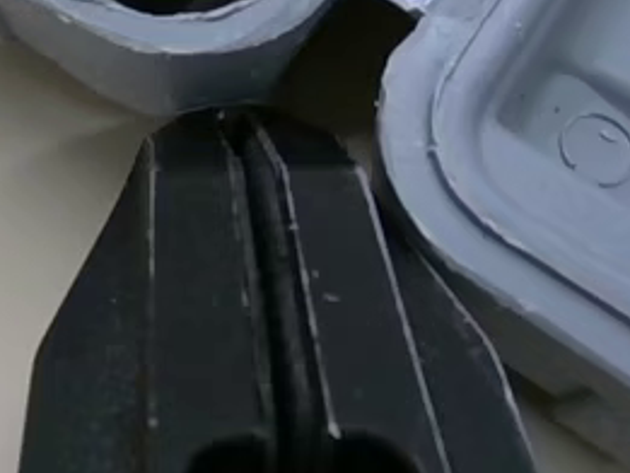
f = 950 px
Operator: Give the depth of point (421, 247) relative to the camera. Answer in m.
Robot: 0.075 m
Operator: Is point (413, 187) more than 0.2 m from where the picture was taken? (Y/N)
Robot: N
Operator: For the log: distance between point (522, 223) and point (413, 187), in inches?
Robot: 0.4 in
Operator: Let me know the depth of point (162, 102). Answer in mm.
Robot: 86 mm
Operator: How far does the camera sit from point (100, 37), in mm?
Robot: 78 mm
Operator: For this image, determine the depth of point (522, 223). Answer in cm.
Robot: 7.8 cm
